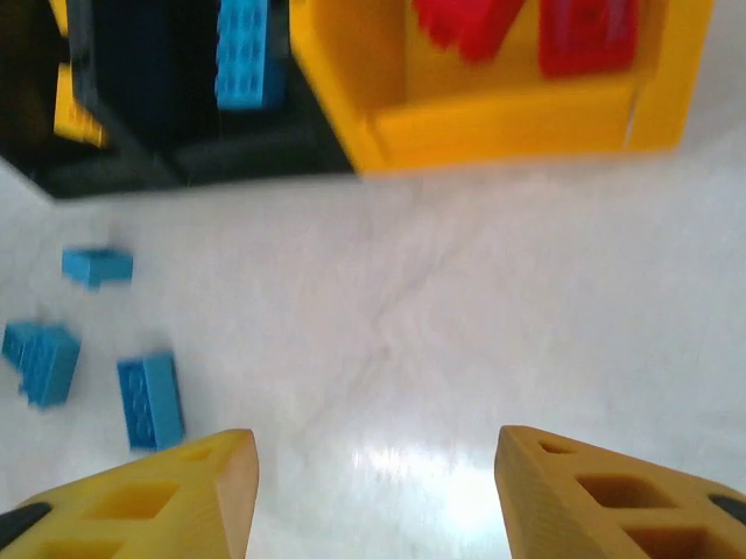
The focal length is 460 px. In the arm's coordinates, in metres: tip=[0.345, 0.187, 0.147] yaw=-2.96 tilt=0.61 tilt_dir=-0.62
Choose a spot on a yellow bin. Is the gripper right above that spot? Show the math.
Yellow bin: at (501, 129)
Where the gripper would land: (500, 347)
Error right in the picture ≈ 0.009 m
Error up in the picture ≈ 0.087 m
Picture right, in the arm's axes = (cos(yaw), sin(yaw)) = (cos(-2.96), sin(-2.96)) = (-0.984, -0.181)
Picture up, in the arm's axes = (-sin(yaw), cos(yaw)) = (0.181, -0.984)
Move = error right * picture right + error up * picture up = 0.009 * (-0.984, -0.181) + 0.087 * (0.181, -0.984) = (0.007, -0.087) m
New position = tip + move = (0.345, 0.187) + (0.007, -0.087) = (0.352, 0.100) m
Distance to move = sqrt(0.007^2 + (-0.087)^2) = 0.087 m
Lined up (within 0.02 m)? 0.087 >= 0.02, so no
